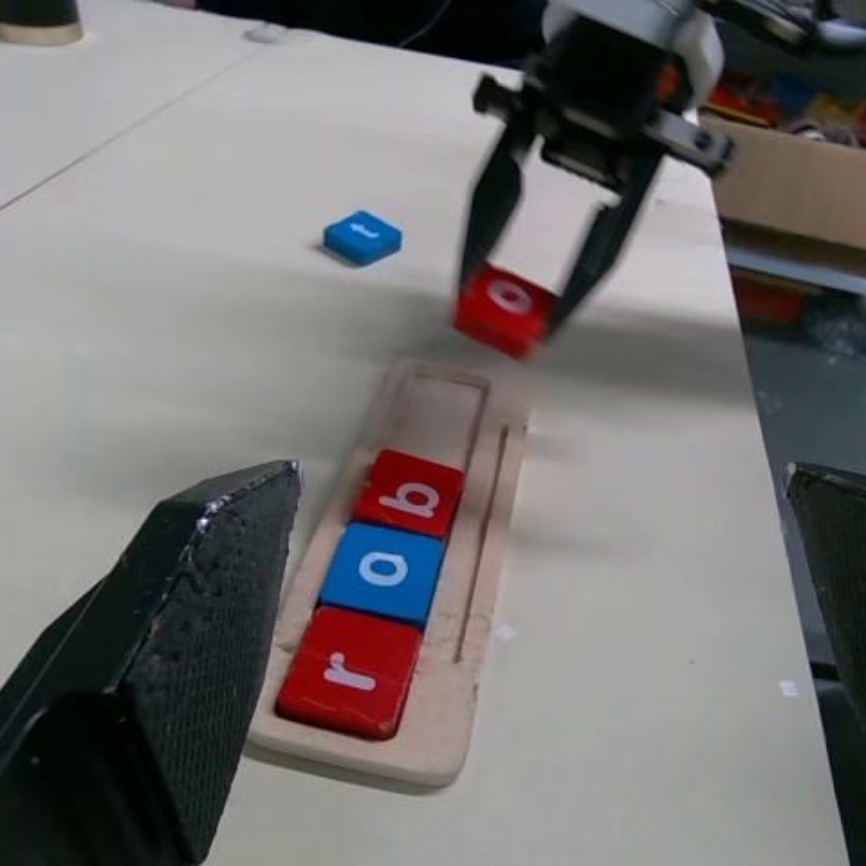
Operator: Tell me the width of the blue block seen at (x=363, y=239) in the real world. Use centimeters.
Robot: The blue block seen at (x=363, y=239): about 3.8 cm.
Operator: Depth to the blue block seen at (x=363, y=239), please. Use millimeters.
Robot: It's roughly 387 mm from the lens.
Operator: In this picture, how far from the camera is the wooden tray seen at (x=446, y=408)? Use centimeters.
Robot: About 29.8 cm.
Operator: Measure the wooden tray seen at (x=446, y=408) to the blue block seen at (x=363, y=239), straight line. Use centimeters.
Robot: Approximately 13.8 cm.
